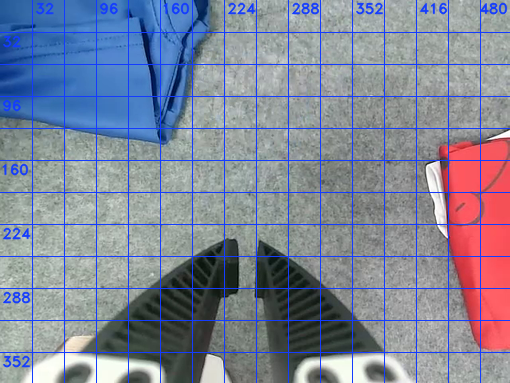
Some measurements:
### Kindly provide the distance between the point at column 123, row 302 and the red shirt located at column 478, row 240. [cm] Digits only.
24.8

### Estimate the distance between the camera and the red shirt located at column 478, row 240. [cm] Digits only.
25.1

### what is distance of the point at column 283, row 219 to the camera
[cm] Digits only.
26.4

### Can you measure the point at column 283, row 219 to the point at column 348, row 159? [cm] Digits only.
6.8

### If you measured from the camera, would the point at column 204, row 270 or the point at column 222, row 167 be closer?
point at column 204, row 270

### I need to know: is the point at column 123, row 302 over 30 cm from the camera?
no

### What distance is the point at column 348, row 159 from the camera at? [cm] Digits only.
27.2

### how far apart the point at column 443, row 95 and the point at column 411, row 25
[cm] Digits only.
6.1

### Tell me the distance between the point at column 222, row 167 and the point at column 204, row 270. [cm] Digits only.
14.8

